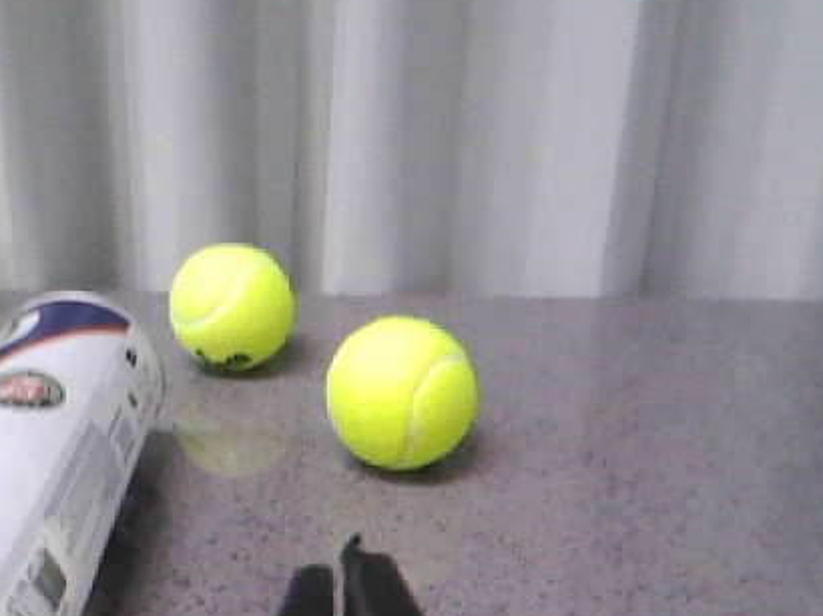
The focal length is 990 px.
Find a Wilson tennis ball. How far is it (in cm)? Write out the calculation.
Pixel: (233, 305)
Edges: (202, 249), (259, 362)
Size in the image = √((259 − 202)² + (362 − 249)²) = 127 px
Actual size ≈ 6.9 cm
Depth = focal length × actual size / size in the image = 990 × 6.9 / 127 = 53.8 cm
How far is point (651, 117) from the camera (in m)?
0.640
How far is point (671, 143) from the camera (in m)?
0.661
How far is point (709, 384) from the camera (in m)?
0.553
